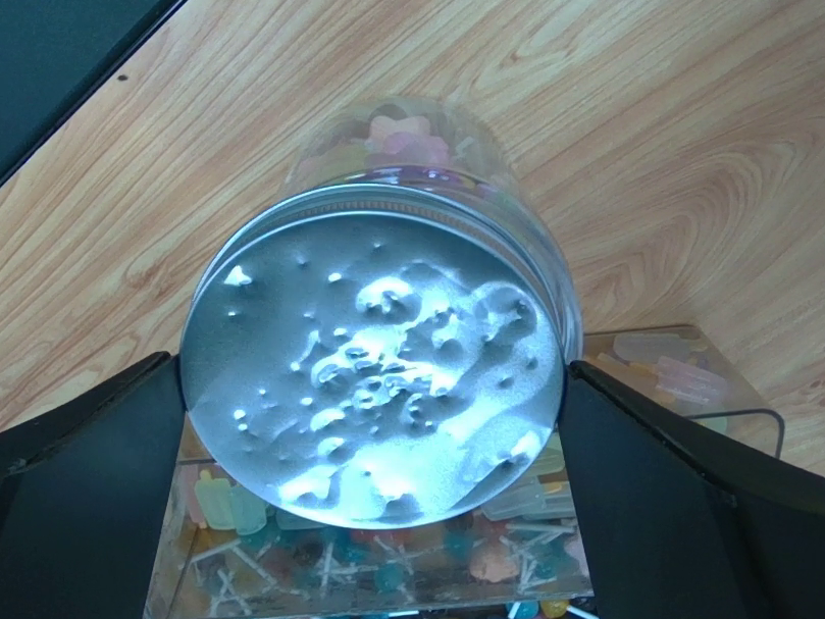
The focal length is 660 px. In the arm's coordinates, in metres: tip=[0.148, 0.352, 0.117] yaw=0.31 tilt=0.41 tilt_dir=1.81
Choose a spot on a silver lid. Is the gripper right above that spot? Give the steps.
Silver lid: at (374, 369)
Going straight down, the gripper lands at: (372, 373)
Offset right in the picture ≈ 0.000 m
Offset up in the picture ≈ 0.010 m
Picture right, in the arm's axes = (cos(yaw), sin(yaw)) = (cos(0.31), sin(0.31)) = (0.952, 0.305)
Picture up, in the arm's axes = (-sin(yaw), cos(yaw)) = (-0.305, 0.952)
Move = offset right × picture right + offset up × picture up = 0.000 × (0.952, 0.305) + 0.010 × (-0.305, 0.952) = (-0.003, 0.010) m
New position = tip + move = (0.148, 0.352) + (-0.003, 0.010) = (0.145, 0.362) m
Length of the move = √((-0.003)² + 0.010²) = 0.010 m
Lined up (within 0.02 m)? 0.010 < 0.02, so yes
